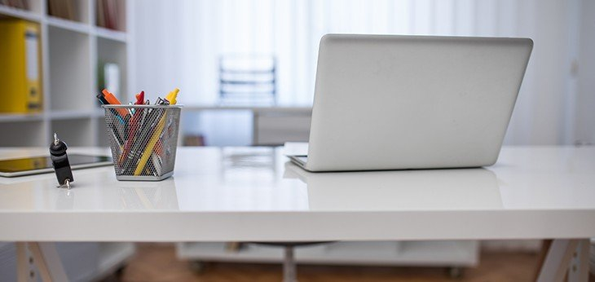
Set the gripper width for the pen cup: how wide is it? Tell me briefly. In reality, the pen cup is 9 cm wide.
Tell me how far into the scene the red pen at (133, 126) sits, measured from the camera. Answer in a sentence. Seen from the camera, the red pen at (133, 126) lies at a depth of 121 cm.
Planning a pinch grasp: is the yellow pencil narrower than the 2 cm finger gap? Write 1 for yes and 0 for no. 1
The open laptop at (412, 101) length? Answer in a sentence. The true length of the open laptop at (412, 101), not its pixel size, is 31 cm.
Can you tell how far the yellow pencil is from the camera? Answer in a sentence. As far as I can tell, the yellow pencil is 121 cm from the camera.
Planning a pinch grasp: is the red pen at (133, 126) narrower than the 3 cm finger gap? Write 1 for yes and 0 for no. 1
